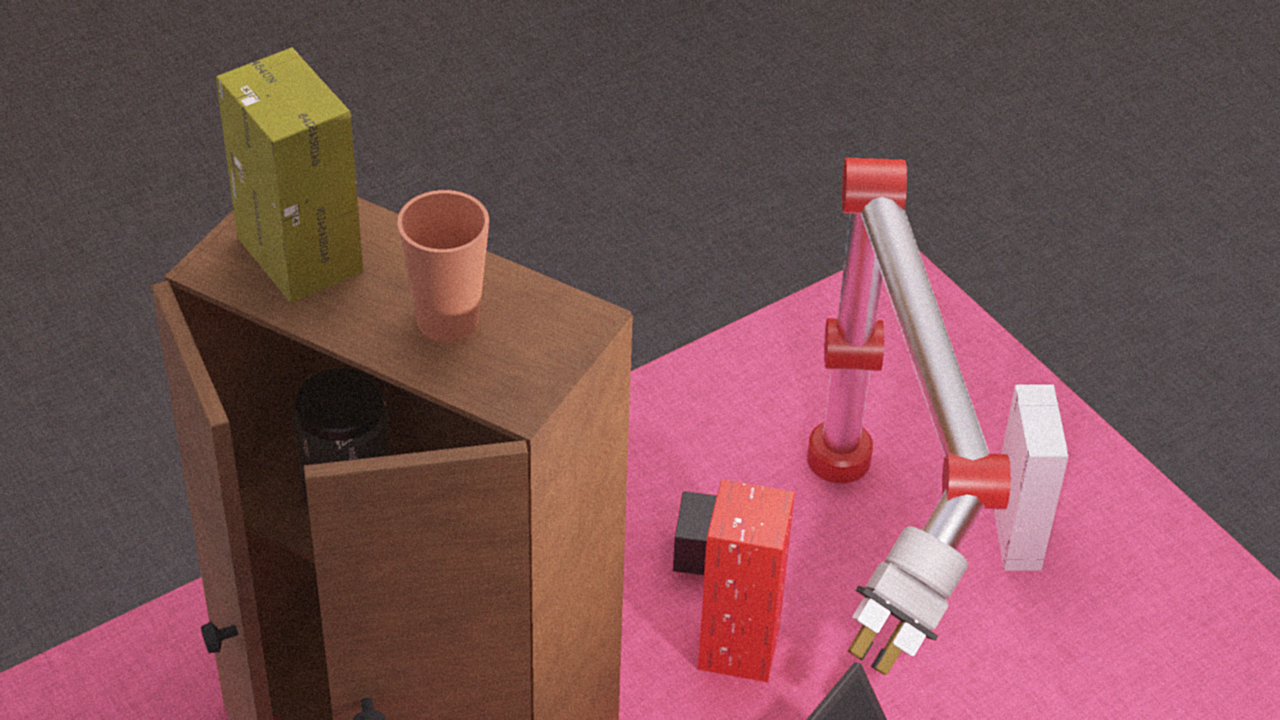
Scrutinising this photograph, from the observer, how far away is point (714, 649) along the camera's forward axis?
7.575 feet

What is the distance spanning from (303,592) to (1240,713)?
93.3 centimetres

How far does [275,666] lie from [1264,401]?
1.73 m

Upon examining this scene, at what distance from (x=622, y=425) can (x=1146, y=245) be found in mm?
1928

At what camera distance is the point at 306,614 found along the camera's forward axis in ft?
7.75

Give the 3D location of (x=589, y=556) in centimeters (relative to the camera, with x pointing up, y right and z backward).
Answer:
(-16.7, -4.3, -200.3)

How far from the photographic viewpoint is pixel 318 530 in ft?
5.87

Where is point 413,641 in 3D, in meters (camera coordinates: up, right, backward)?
(-0.228, -0.184, -1.908)

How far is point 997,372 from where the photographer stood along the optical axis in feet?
8.64

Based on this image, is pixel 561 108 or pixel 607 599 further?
pixel 561 108

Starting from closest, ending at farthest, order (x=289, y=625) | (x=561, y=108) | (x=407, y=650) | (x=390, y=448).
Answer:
(x=407, y=650)
(x=390, y=448)
(x=289, y=625)
(x=561, y=108)

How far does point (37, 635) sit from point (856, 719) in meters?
1.39

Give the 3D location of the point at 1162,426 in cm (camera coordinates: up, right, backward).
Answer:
(-9.7, 75.9, -341.9)

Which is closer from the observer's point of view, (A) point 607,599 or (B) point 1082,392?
(A) point 607,599

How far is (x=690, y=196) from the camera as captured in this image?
12.261 feet

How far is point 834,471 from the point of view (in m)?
2.50

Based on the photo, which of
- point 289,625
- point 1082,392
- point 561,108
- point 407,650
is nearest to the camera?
point 407,650

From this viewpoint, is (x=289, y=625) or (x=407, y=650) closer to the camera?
(x=407, y=650)

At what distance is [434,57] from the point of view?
3962 millimetres

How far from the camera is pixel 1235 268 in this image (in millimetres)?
3655

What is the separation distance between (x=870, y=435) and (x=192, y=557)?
1.11m

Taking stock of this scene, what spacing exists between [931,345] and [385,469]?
652 mm

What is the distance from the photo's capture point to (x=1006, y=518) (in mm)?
2422
